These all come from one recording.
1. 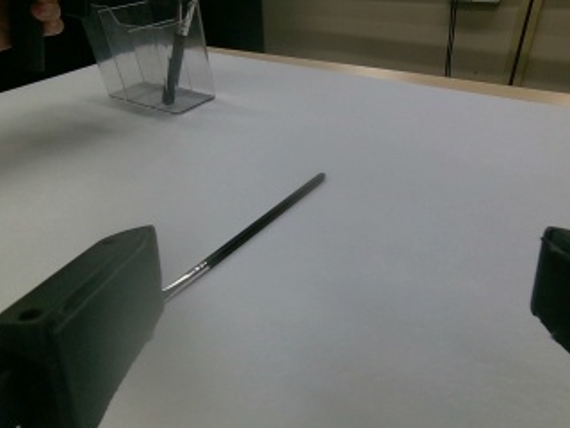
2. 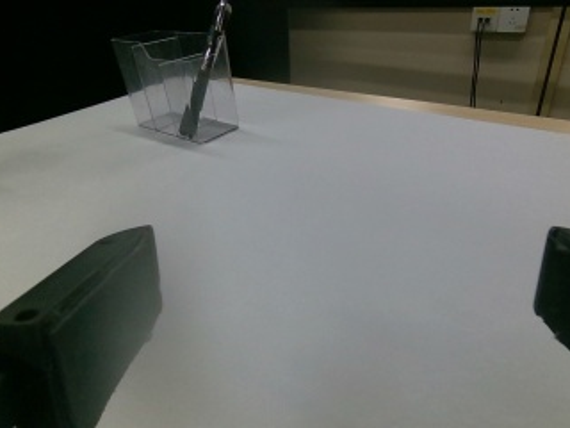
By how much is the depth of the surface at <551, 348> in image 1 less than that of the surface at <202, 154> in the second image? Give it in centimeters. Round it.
24cm
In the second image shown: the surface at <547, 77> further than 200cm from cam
no
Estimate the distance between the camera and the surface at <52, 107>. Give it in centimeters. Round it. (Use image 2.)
89cm
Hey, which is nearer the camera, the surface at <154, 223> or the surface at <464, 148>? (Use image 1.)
the surface at <154, 223>
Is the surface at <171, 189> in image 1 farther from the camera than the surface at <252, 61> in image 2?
no
